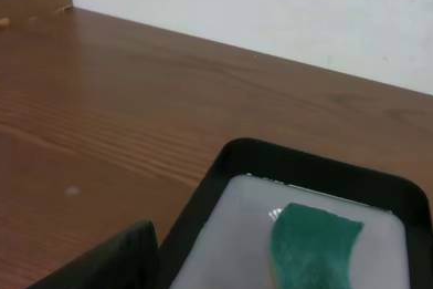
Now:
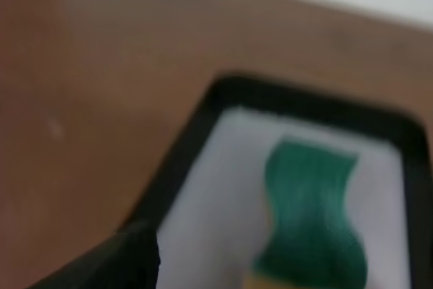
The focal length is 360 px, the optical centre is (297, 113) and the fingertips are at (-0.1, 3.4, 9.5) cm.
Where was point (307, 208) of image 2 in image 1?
[312, 273]
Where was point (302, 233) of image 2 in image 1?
out of view
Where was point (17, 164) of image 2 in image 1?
[33, 225]
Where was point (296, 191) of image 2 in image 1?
[302, 254]
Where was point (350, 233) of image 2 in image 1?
out of view
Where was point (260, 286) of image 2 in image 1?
out of view
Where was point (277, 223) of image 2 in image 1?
[282, 288]
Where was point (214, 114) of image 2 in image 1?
[225, 177]
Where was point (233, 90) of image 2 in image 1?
[242, 154]
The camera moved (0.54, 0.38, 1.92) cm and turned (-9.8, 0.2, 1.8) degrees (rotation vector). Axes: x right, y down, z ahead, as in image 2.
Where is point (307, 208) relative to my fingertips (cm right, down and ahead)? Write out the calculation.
In image 1: (312, 273)
Lens distortion: small
Corrected for the turn = (312, 273) rotated by (9.8, -0.2, -1.8) degrees = (314, 203)
Parallax in x = 314 - 307 = 7 px, too small to triangulate
Estimated depth ≈ 23.9 cm
Right of the camera = (x - centre x) * depth / focal length = (307 - 297) * 23.9 / 360 = 0.7 cm
Down from the camera = (y - centre y) * depth / focal length = (208 - 113) * 23.9 / 360 = 6.3 cm
From the fingertips = (right, down, depth) - fingertips = (0.7, 6.3, 23.9) - (-0.1, 3.4, 9.5) = (0.8, 2.9, 14.4) cm
Between the fingers? no
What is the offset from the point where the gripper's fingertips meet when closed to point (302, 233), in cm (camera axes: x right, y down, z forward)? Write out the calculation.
In image 1: out of view, so can't triangulate
Estimated depth ≈ 22.4 cm
Right of the camera = (x - centre x) * depth / focal length = (302 - 297) * 22.4 / 360 = 0.3 cm
Down from the camera = (y - centre y) * depth / focal length = (233 - 113) * 22.4 / 360 = 7.5 cm
From the fingertips = (right, down, depth) - fingertips = (0.3, 7.5, 22.4) - (-0.1, 3.4, 9.5) = (0.4, 4.1, 12.9) cm
Between the fingers? no
